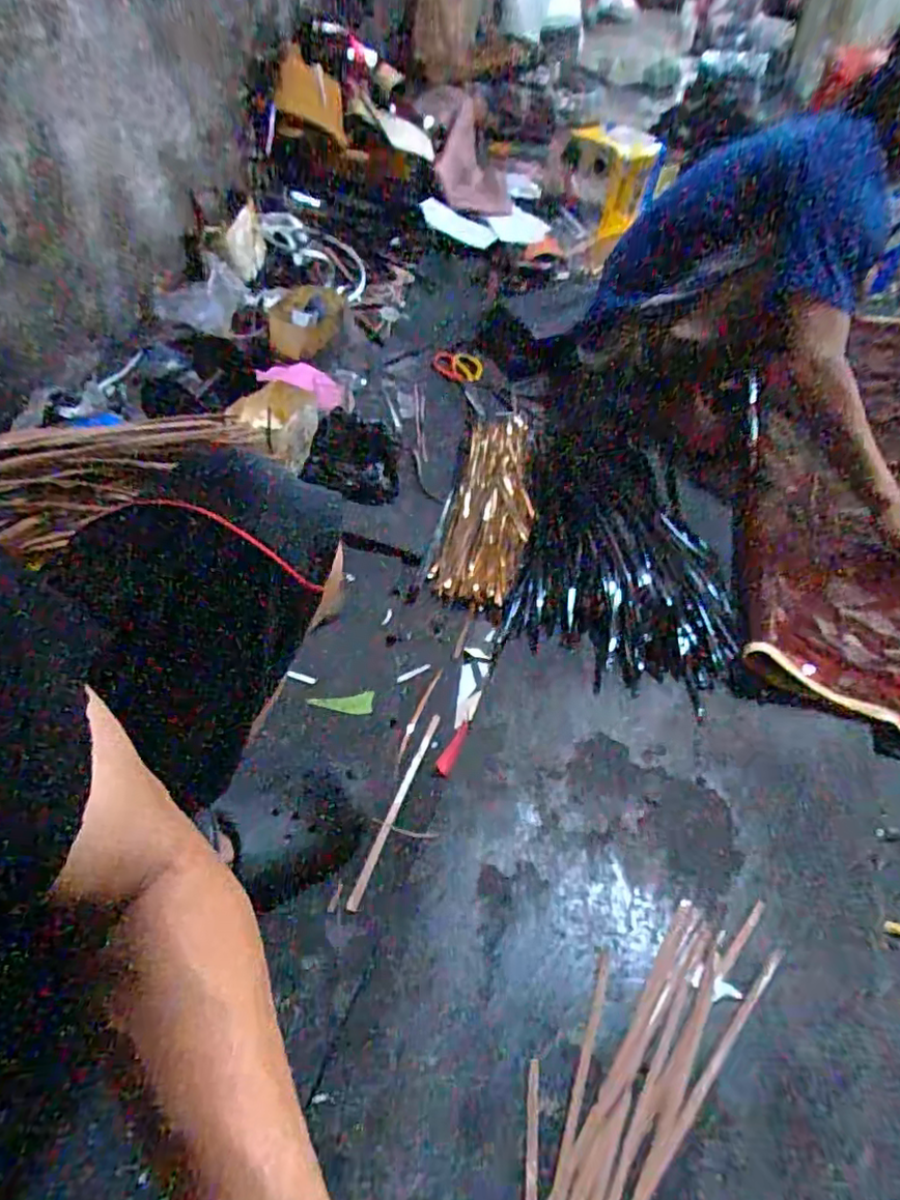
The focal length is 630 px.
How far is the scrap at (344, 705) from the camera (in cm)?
73.4
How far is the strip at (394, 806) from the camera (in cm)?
66.5
